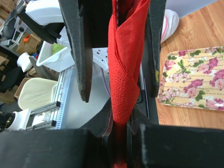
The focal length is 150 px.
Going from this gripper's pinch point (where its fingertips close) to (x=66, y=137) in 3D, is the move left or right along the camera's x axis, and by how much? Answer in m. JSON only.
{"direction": "left", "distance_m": 0.018}

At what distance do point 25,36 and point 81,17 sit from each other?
4728 mm

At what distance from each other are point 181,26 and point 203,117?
0.39m

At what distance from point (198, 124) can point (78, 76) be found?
1.399ft

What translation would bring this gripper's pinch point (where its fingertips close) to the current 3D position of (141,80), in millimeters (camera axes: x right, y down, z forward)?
(113, -29, 455)

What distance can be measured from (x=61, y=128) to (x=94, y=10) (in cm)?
72.1

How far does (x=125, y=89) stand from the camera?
81mm

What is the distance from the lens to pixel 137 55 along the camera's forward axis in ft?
0.25

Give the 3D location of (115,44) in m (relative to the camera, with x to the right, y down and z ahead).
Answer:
(0.002, -0.019, 0.074)

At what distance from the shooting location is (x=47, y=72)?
1.66 meters

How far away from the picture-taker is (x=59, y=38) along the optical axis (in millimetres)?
453

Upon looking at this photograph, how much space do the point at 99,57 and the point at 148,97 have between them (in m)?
0.23

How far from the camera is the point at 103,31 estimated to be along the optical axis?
0.16m

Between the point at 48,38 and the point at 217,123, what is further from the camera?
the point at 48,38

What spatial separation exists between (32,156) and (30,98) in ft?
4.98

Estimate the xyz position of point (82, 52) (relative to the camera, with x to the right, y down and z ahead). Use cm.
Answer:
(-2.1, -2.3, 10.9)

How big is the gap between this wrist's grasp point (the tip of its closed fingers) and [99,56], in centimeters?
37.1

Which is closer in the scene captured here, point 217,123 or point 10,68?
point 217,123

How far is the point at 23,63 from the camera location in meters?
3.35

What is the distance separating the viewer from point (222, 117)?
1.268 feet

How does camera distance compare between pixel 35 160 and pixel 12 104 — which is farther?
pixel 12 104

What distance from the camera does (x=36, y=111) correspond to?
0.96m

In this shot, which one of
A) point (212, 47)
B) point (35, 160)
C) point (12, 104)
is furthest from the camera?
point (12, 104)

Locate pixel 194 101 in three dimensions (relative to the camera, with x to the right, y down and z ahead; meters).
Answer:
(0.254, 0.054, 0.444)

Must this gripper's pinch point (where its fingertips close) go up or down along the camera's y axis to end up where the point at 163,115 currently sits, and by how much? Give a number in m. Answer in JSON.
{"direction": "down", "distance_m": 0.087}

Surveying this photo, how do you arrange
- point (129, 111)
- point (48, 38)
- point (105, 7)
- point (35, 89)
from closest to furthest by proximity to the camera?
point (129, 111)
point (105, 7)
point (48, 38)
point (35, 89)

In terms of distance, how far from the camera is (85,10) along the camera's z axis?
0.415ft
